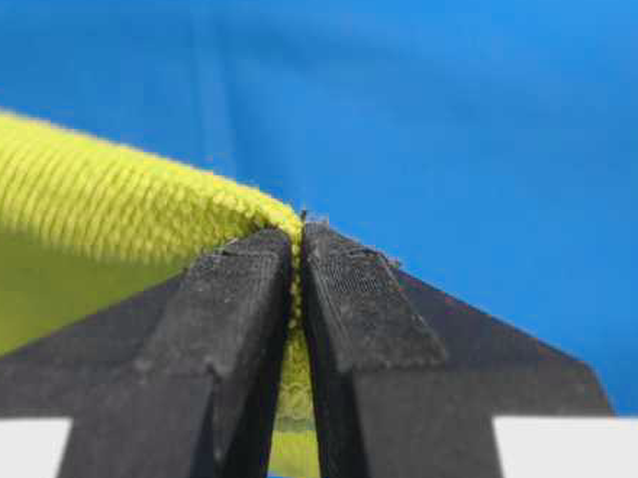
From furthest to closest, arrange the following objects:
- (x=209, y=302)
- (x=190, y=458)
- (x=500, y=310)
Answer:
(x=500, y=310)
(x=209, y=302)
(x=190, y=458)

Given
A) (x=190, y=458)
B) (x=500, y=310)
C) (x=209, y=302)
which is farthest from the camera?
(x=500, y=310)

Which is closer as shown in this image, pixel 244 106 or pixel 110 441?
pixel 110 441

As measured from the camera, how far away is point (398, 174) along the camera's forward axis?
1.167 feet

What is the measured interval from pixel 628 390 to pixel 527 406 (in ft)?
0.870

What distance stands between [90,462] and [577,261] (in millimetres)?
297

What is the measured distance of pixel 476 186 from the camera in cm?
35.6

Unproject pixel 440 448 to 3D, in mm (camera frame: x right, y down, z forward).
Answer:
(9, 16, 72)

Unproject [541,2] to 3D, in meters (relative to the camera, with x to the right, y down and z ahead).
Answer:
(0.095, -0.101, 0.394)

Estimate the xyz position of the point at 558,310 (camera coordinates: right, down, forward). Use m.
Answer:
(0.086, 0.026, 0.335)

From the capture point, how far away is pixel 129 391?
0.078 metres

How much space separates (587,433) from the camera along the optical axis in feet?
0.240

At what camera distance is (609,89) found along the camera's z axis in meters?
0.377

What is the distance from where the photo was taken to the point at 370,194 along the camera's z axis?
35.2 centimetres

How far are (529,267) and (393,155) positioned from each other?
0.219ft

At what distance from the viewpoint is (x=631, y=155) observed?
0.364 metres

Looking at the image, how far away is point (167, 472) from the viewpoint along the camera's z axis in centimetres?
6.9

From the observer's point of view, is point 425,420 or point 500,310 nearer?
point 425,420

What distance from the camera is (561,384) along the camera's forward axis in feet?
0.260

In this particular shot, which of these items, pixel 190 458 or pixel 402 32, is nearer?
pixel 190 458

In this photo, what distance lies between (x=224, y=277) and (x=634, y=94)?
303mm

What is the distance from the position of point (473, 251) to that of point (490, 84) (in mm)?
75

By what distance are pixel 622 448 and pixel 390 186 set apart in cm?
28.4
